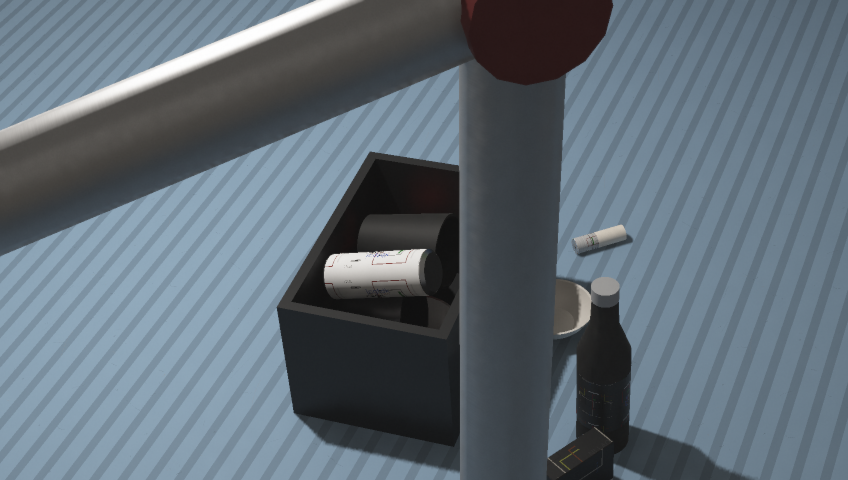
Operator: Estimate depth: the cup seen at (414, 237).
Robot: Approximately 183 cm.
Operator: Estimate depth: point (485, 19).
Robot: Approximately 96 cm.
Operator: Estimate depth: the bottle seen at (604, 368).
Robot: Approximately 168 cm.
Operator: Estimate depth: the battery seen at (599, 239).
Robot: Approximately 203 cm.
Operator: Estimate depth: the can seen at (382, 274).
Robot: Approximately 177 cm.
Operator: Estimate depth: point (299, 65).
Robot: Approximately 97 cm.
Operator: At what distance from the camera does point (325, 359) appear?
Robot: Approximately 177 cm.
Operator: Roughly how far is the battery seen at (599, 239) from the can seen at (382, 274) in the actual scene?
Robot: Approximately 39 cm.
